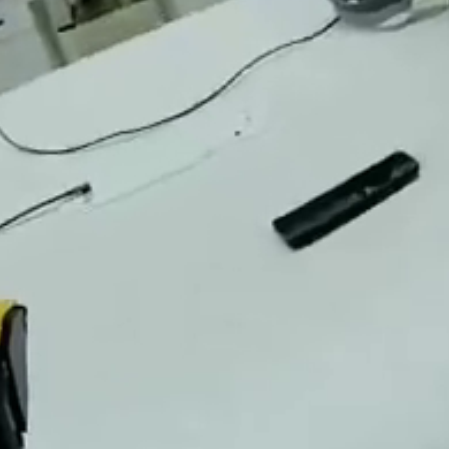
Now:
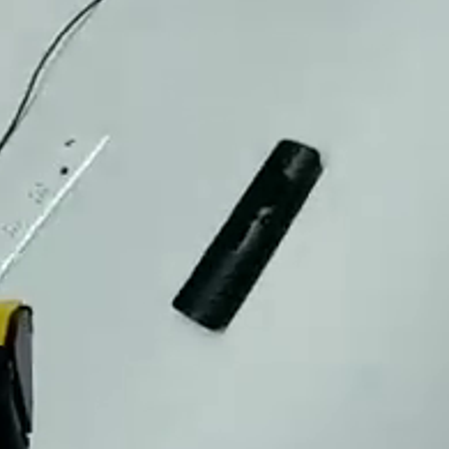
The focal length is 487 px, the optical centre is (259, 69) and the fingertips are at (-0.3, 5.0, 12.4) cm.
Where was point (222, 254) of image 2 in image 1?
[323, 204]
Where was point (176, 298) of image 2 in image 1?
[276, 220]
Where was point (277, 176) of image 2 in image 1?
[385, 171]
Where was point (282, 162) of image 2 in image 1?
[392, 164]
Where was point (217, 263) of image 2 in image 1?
[317, 209]
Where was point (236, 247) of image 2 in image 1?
[335, 203]
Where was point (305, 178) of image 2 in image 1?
[404, 178]
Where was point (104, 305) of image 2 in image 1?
[220, 217]
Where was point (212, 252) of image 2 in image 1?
[316, 201]
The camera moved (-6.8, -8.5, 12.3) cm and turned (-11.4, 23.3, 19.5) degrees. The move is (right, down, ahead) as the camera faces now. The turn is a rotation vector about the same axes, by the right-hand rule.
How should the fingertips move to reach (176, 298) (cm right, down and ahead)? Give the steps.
Match in image 1: (276, 220)
Lens distortion: too large to triangulate
Depth ≈ 29.9 cm
Right of the camera ≈ -5.6 cm
Down from the camera ≈ 15.4 cm
From the fingertips = (right, down, depth) - fingertips = (-5.6, 15.4, 29.9) - (-0.3, 5.0, 12.4) = (-5.3, 10.4, 17.5) cm
Would closing now pinch that exact spot? no
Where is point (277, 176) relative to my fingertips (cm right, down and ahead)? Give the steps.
Match in image 1: (385, 171)
Lens distortion: small
Without the rotation = (385, 171) rotated by (11.4, -23.3, -19.5) degrees = (196, 59)
Shift in y = 59 - 176 = -117 px
Pixels from centre = 59 - 69 = -10 px
Depth = (focal length * move down - pixels from centre * move ahead) / shift = (487 * (-8.5) - (-10) * 12.3) / (-117) = (-4139.5 - (-123)) / (-117) = -4016.5 / (-117) = 34.3 cm
Right of the camera = (x - centre x) * depth / focal length = (277 - 259) * 34.3 / 487 = 1.3 cm
Down from the camera = (y - centre y) * depth / focal length = (176 - 69) * 34.3 / 487 = 7.5 cm
From the fingertips = (right, down, depth) - fingertips = (1.3, 7.5, 34.3) - (-0.3, 5.0, 12.4) = (1.6, 2.5, 21.9) cm
Would closing now pinch that exact spot? no
